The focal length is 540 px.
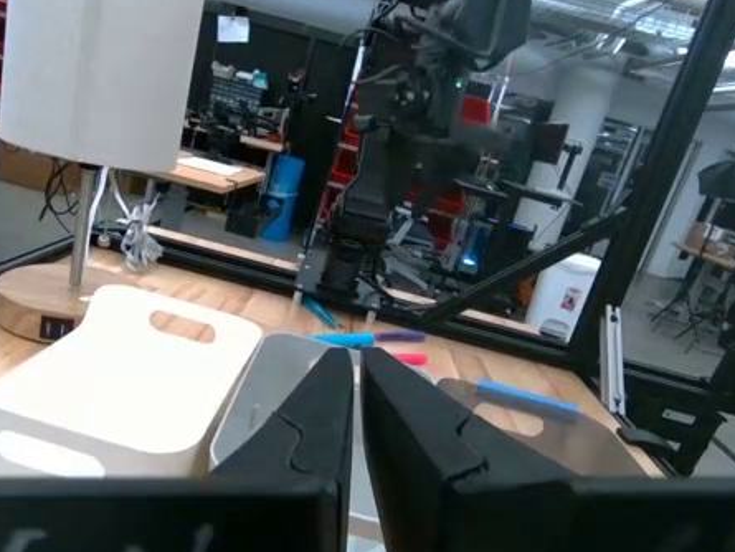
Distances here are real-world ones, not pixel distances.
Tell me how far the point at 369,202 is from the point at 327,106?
9.778 feet

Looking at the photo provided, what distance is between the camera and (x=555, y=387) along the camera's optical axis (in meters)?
0.722

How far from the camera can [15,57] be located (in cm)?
39.4

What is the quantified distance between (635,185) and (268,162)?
9.661ft

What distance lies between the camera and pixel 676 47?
4227 millimetres

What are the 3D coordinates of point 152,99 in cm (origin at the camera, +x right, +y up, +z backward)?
(-18.4, 15.1, -44.1)

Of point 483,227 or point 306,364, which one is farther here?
point 483,227

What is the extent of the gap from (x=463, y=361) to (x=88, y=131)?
1.705ft

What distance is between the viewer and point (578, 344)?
80.3 cm

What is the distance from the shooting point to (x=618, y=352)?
0.759 metres

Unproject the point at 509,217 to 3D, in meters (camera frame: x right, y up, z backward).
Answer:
(0.904, 0.378, -3.575)

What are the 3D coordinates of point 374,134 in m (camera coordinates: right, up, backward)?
(0.006, 0.155, -0.591)

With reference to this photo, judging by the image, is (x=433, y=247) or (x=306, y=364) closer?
(x=306, y=364)

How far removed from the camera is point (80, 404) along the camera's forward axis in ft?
1.063

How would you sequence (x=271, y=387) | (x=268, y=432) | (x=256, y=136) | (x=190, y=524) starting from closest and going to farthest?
(x=190, y=524) < (x=268, y=432) < (x=271, y=387) < (x=256, y=136)

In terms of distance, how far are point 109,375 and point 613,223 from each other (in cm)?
67.0

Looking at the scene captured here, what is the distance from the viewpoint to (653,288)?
11.715ft

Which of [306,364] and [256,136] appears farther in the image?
[256,136]

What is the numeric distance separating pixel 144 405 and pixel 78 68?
0.262m

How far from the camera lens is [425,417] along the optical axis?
0.246 feet

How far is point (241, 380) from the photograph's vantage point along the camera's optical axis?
32.4 cm

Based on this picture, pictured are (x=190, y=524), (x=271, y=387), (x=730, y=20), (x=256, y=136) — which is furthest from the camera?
(x=256, y=136)

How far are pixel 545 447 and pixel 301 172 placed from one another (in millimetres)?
3253
